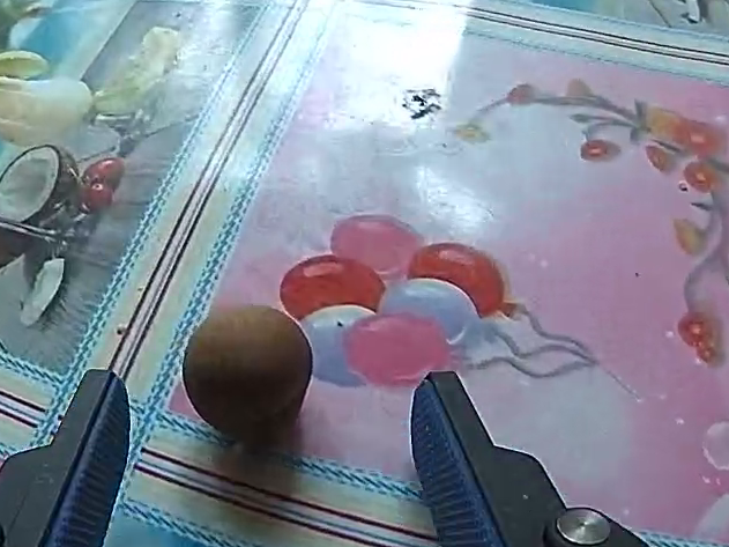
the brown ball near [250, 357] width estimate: 0.022 meters.
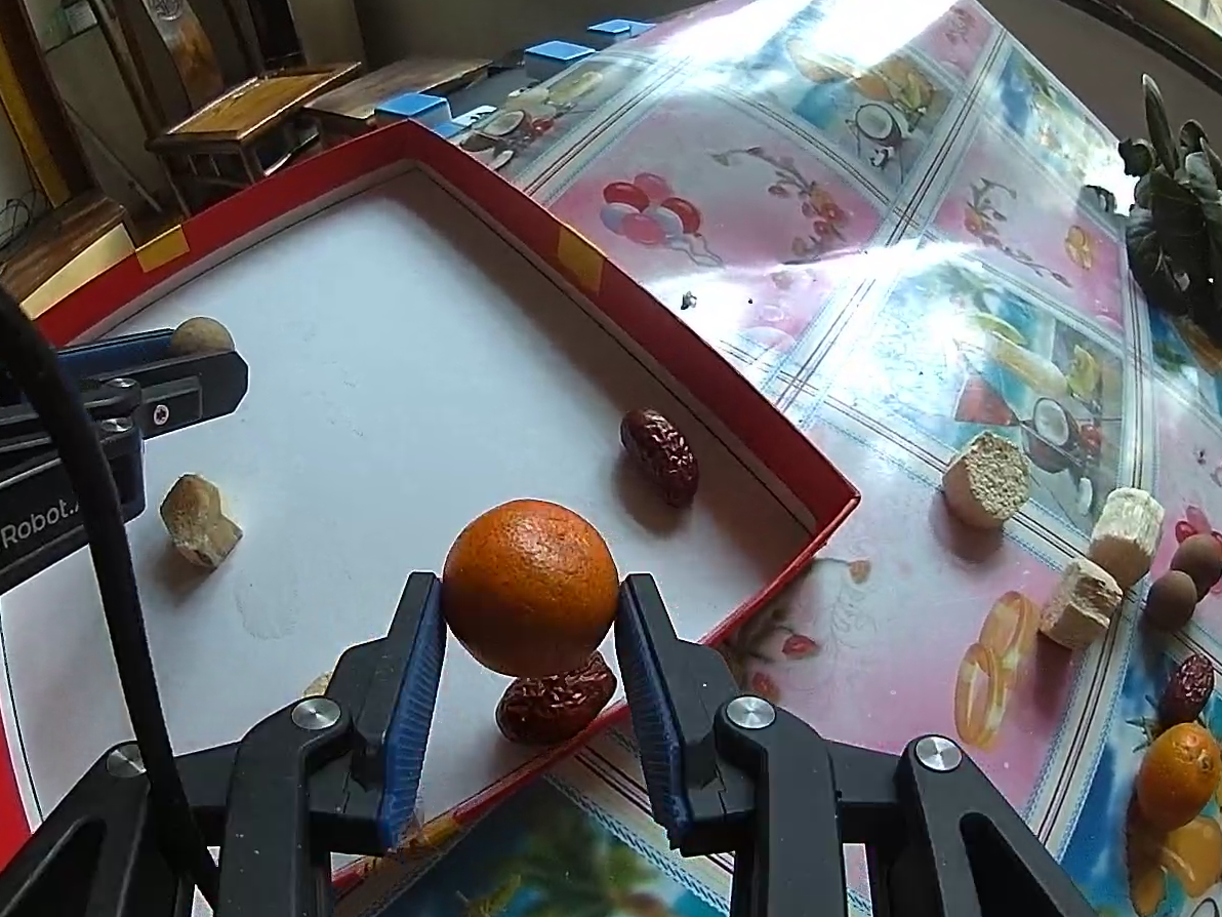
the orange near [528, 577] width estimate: 0.032 meters.
